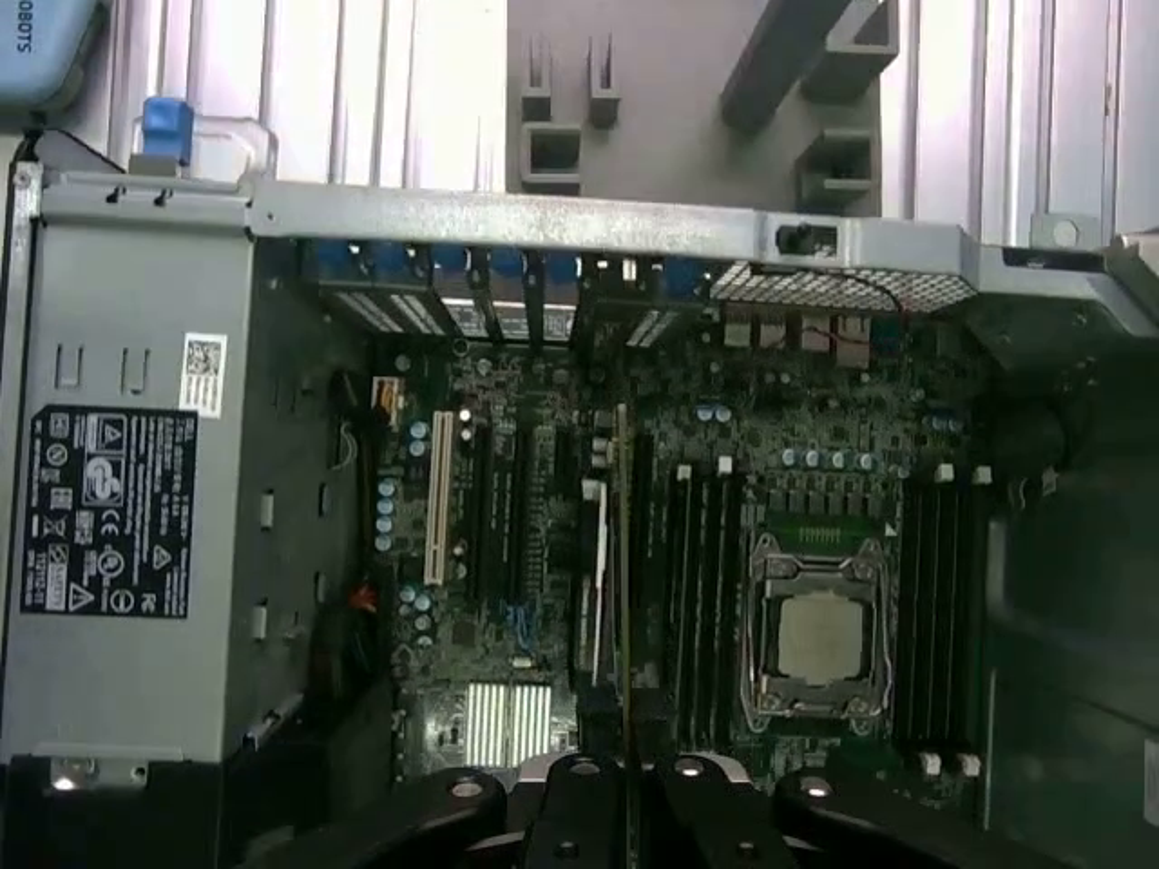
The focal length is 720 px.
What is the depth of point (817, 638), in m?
0.366
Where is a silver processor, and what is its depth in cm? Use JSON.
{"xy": [819, 638], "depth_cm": 36.6}
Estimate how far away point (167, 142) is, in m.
0.224
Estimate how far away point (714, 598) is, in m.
0.370
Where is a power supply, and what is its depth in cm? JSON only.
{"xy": [127, 509], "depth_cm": 21.8}
